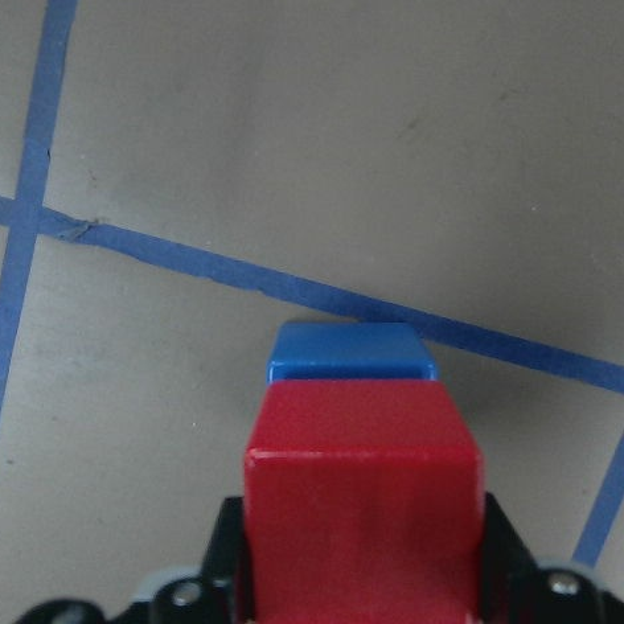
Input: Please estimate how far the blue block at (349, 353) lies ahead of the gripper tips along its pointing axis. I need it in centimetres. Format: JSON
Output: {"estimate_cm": 3.1}
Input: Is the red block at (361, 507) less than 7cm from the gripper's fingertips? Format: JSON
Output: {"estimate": true}
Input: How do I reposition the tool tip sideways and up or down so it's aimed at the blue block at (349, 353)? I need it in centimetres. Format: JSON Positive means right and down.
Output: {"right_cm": 0.0, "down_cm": -4.0}
